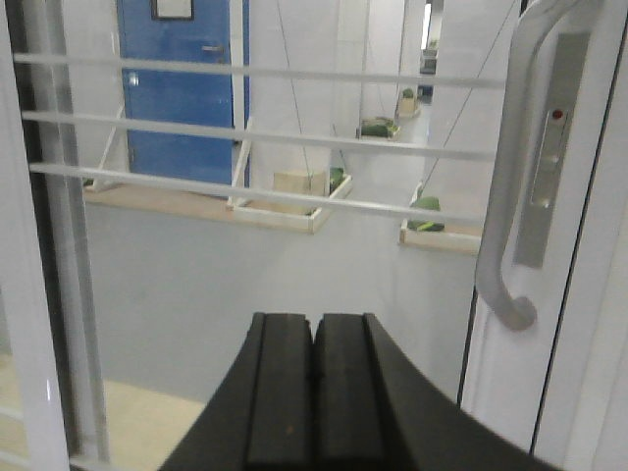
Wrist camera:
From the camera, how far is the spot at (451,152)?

about 48.3 centimeters

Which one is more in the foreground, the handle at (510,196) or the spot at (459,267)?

the handle at (510,196)

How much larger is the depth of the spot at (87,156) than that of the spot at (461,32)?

about 15.7 centimeters

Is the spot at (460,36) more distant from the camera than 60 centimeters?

no

